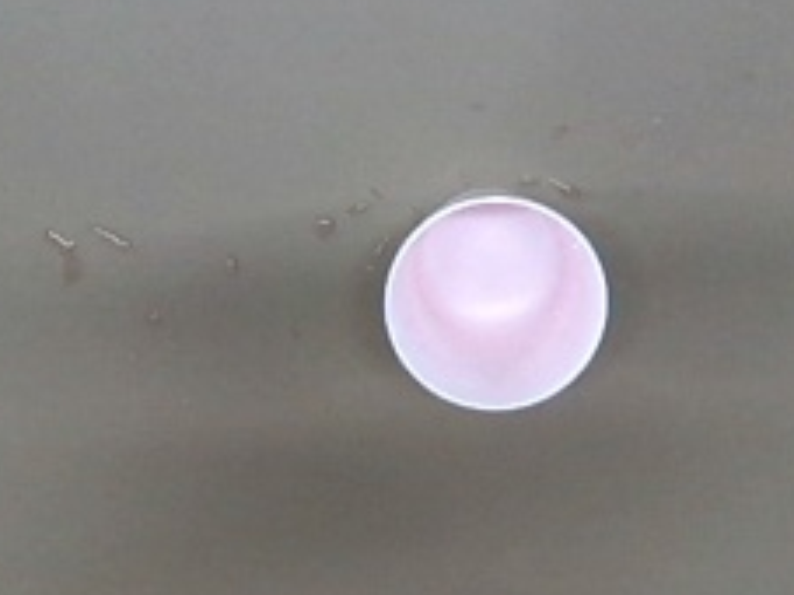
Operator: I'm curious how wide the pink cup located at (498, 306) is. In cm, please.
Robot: ~8.3 centimetres.
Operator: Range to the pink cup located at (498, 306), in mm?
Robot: ~528 millimetres.
